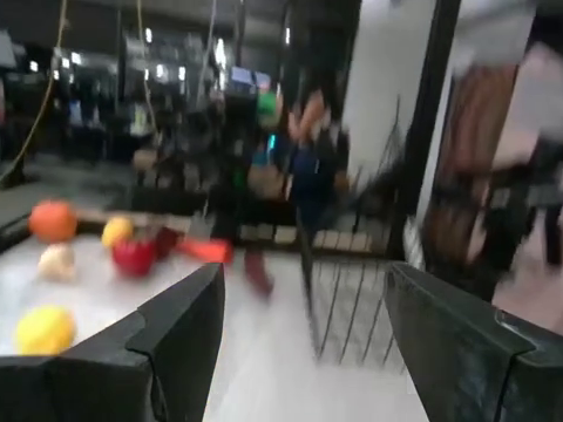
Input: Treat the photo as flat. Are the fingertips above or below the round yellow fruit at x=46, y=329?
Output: In the photo, the fingertips are above the round yellow fruit at x=46, y=329.
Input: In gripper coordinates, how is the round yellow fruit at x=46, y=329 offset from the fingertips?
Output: Move the gripper 8.9 inches left, 6.8 inches down and 8.1 inches forward.
